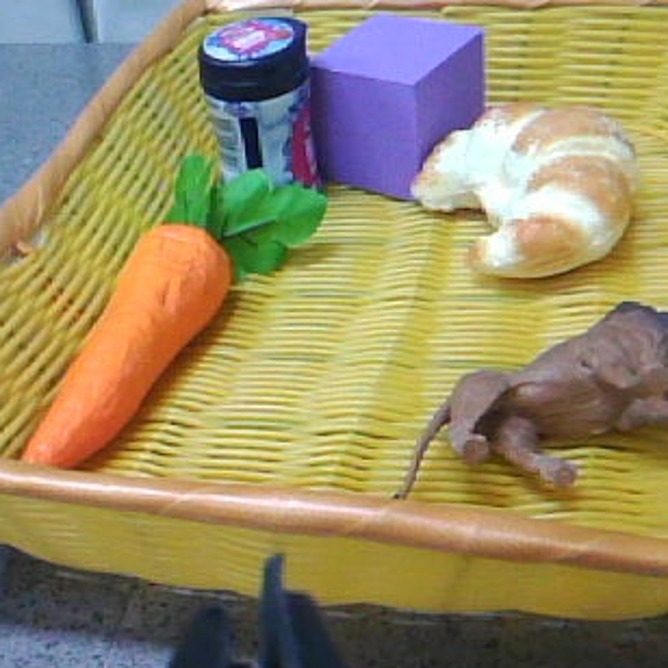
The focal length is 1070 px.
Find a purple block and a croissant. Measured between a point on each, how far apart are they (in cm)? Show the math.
Purple block: pixel (402, 81), depth: about 45.9 cm
Croissant: pixel (551, 172), depth: about 42.8 cm
Difference in the image plane: about 7.1 cm
Depth difference = 45.9 - 42.8 = 3.1 cm
Total distance = sqrt(difference in the image plane^2 + depth difference^2) = sqrt(7.1^2 + 3.1^2) = 7.7 cm
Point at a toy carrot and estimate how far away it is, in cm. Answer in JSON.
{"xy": [233, 230], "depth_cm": 45.0}
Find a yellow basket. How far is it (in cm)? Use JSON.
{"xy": [272, 443], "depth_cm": 36.6}
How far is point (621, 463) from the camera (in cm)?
34.2
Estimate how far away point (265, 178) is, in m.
0.45
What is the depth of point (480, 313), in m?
0.42
